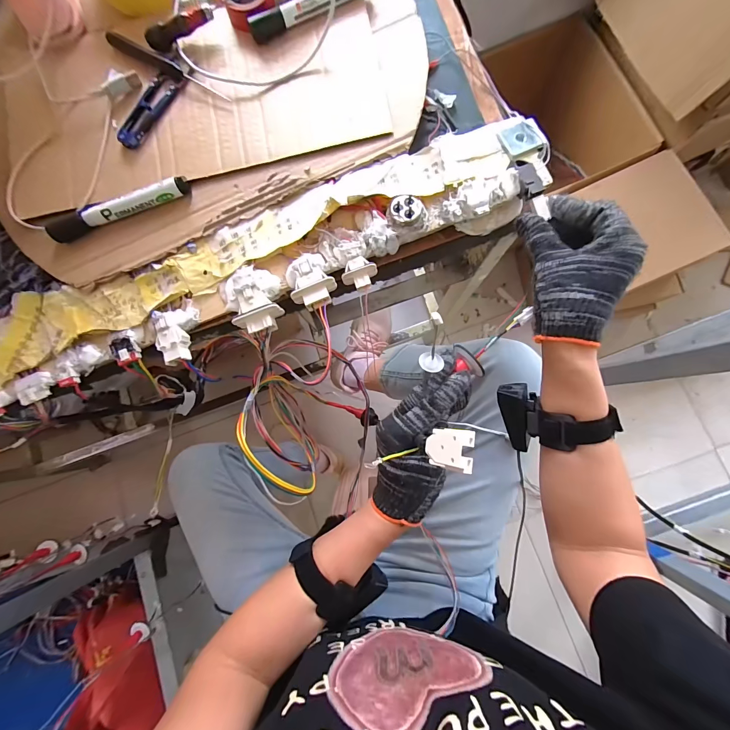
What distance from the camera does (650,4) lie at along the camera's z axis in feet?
2.226

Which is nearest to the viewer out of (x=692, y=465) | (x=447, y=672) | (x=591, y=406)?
(x=447, y=672)

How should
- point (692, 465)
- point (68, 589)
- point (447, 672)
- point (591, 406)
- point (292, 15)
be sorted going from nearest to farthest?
point (447, 672)
point (591, 406)
point (292, 15)
point (68, 589)
point (692, 465)

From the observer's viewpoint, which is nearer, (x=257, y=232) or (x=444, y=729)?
(x=444, y=729)

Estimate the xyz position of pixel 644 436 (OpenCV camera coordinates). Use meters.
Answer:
(0.910, 0.232, 1.071)

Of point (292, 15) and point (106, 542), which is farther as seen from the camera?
point (106, 542)

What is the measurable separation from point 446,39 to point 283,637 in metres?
0.601

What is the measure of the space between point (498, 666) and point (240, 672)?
19.5cm

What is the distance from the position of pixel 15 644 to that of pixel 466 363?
143.4cm

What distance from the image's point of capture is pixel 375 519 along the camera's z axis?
0.303 metres

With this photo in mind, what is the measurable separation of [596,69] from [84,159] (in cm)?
118.5

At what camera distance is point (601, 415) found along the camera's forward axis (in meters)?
0.288

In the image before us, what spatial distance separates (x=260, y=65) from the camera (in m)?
0.340

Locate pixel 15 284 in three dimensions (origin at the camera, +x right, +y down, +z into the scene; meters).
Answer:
(-0.359, -0.083, 0.337)

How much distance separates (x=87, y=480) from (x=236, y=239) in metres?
1.149

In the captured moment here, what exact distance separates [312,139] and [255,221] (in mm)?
100

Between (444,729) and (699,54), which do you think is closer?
(444,729)

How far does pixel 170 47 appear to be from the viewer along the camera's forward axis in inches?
13.51

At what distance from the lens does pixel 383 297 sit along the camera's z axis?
1.612 feet

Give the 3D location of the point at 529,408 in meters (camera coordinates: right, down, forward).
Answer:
(0.168, 0.044, 0.336)

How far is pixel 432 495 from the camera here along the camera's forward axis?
0.295 m

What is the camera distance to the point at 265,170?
32.5 cm

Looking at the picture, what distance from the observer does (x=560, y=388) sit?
0.295 metres
